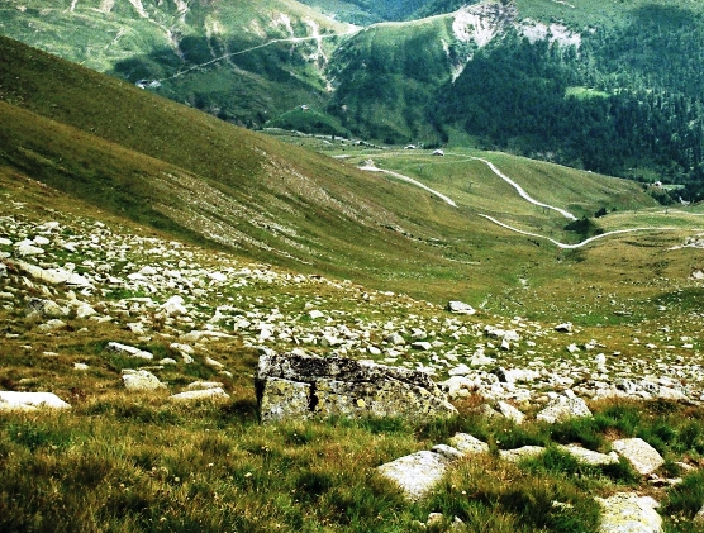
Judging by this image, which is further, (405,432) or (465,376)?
(465,376)

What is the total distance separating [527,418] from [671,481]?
382 centimetres

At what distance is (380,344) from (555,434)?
15.0m

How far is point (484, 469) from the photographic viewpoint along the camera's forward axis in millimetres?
8158

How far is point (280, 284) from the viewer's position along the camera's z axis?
121 feet

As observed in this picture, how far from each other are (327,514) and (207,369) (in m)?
10.7

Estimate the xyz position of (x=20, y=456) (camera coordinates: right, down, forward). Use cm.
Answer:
(-390, 223, 581)

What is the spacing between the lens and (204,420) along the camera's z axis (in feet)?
31.7

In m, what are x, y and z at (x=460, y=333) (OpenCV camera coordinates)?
(6.95, 4.32, 32.77)

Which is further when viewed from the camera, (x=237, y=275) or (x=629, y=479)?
(x=237, y=275)

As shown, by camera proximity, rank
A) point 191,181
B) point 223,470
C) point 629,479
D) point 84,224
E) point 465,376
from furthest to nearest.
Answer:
point 191,181, point 84,224, point 465,376, point 629,479, point 223,470

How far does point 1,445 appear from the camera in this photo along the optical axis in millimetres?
6090

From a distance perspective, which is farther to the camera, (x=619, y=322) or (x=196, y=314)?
(x=619, y=322)

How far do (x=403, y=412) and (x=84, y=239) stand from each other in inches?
1169

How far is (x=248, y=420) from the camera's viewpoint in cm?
1000

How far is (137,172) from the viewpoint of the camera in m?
68.8

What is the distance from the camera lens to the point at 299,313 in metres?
29.3

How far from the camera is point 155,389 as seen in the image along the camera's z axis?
501 inches

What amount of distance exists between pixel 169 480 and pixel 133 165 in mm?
72080

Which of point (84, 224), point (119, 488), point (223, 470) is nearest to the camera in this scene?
point (119, 488)

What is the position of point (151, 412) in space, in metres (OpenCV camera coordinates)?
(-3.89, 2.82, 9.63)

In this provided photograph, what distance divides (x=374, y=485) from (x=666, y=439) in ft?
25.5

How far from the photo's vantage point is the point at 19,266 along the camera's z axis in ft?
70.6
